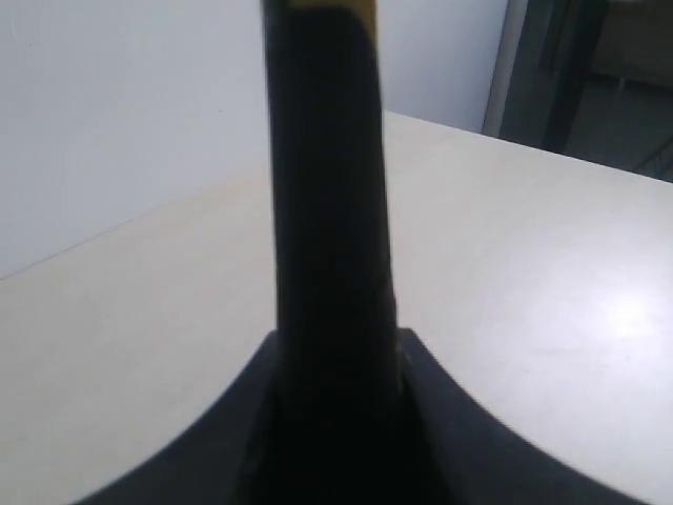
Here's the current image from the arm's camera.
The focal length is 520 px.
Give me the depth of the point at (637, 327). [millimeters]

Roughly 399 millimeters.

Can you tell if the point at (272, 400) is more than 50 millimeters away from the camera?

Yep.

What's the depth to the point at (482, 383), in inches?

Roughly 13.4 inches.

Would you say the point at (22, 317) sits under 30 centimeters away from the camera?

Nope.

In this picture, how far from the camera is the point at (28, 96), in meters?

Roughly 0.397 meters.

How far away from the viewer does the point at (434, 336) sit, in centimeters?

Roughly 37.7 centimeters.

